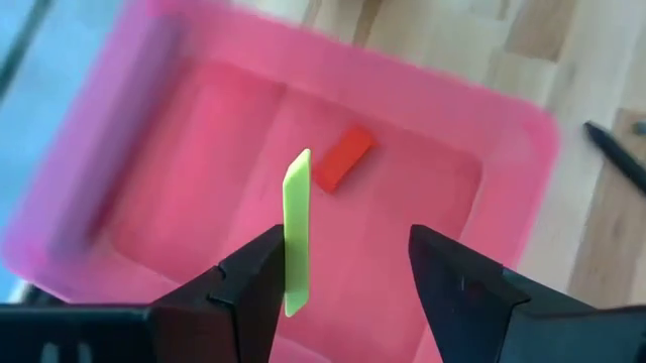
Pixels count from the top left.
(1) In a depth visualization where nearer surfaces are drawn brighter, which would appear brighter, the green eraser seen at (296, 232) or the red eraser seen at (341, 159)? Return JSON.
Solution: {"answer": "the green eraser"}
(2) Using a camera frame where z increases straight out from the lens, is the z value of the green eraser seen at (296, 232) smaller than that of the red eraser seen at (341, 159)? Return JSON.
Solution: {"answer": "yes"}
